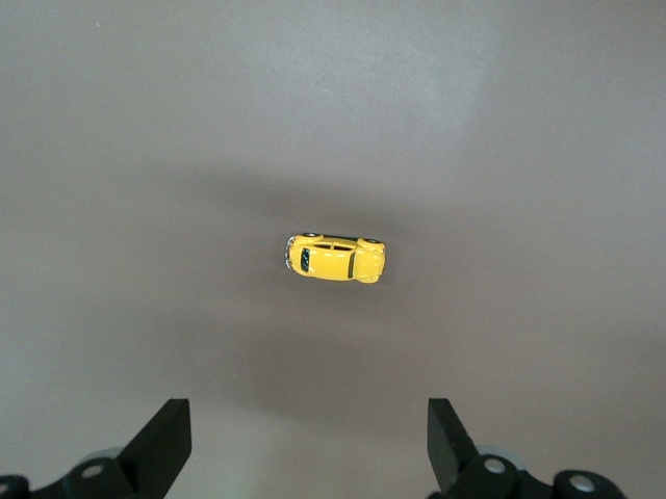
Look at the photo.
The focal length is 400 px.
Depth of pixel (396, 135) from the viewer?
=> 422mm
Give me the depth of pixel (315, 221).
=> 452mm
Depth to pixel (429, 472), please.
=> 554mm
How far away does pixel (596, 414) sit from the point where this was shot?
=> 521mm
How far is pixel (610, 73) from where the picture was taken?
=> 399mm
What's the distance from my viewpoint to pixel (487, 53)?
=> 396mm
